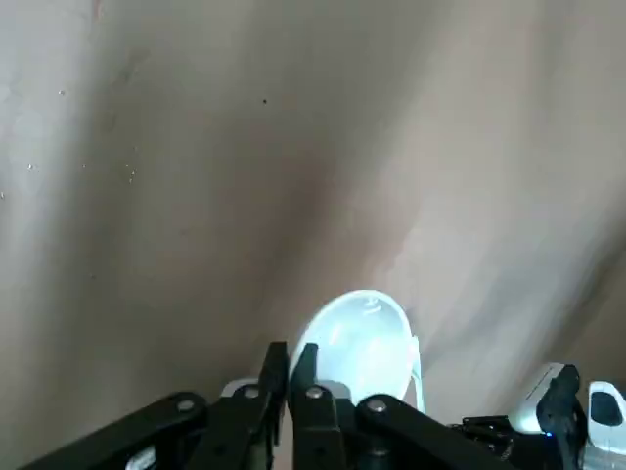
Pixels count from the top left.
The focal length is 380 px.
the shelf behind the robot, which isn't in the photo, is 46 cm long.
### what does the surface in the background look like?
it's a smooth, blurry brownish-grey surface with a few tiny specks.

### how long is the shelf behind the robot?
the shelf is 46 cm long.

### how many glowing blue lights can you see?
there's one small blue light.

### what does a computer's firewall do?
it filters network traffic to block unwanted connections.

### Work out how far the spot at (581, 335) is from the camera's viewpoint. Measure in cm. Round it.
Approximately 74 centimetres.

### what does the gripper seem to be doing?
holding a rounded white object

